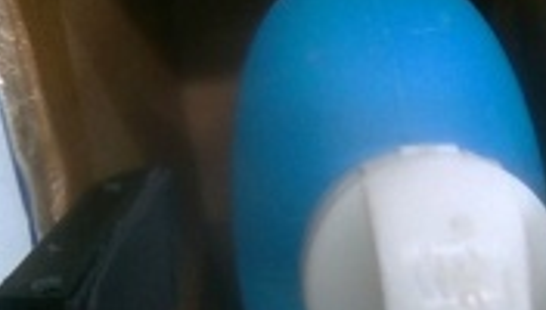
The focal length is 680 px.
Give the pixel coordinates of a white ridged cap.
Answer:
[442,292]

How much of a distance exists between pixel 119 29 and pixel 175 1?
91mm

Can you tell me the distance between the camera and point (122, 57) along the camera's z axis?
17.9 cm

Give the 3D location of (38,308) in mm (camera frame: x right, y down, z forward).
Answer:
(-23, 15, 67)

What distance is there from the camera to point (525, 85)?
0.440 feet

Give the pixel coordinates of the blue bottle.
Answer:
(380,181)

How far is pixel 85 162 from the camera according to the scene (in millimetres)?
130

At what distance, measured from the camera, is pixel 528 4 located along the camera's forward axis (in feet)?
0.420

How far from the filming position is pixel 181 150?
249 millimetres

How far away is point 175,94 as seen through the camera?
0.831 ft

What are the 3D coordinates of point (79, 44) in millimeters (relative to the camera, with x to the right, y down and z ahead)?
(-40, -23, 141)

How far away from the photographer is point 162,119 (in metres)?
0.220

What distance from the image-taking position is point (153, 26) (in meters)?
0.232
